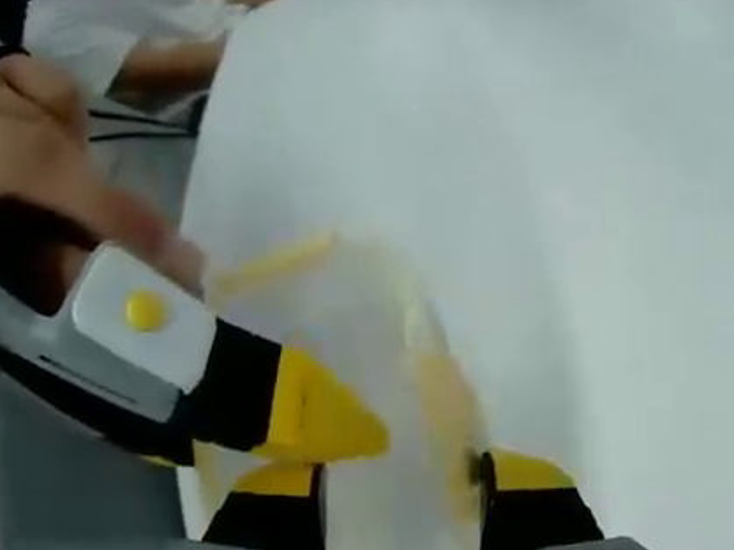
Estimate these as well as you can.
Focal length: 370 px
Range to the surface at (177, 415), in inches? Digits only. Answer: 2.7
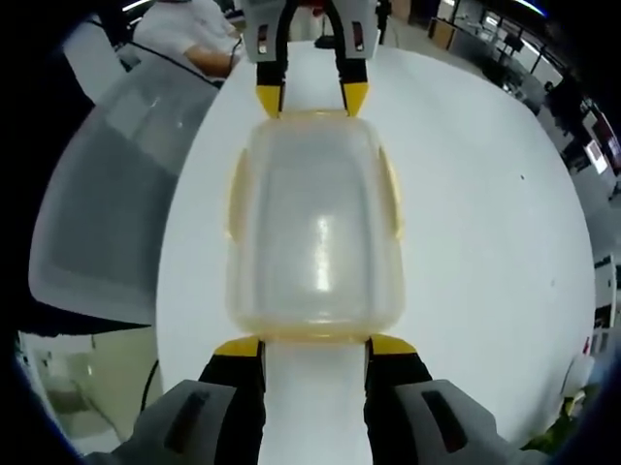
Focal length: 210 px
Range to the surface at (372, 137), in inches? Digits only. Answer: 9.0
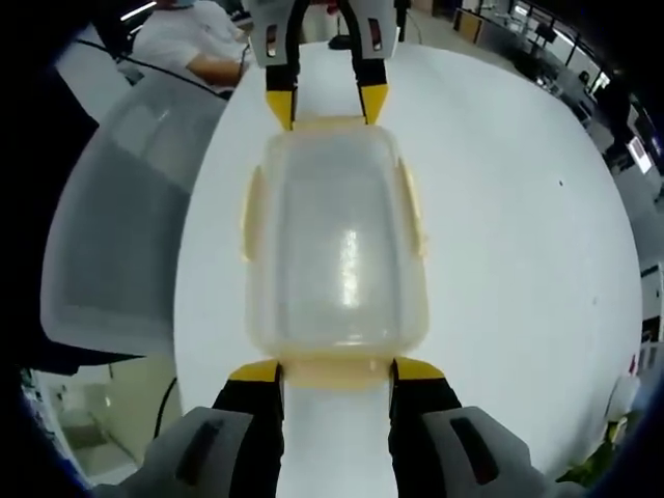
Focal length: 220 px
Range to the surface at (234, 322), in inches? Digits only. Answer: 7.5
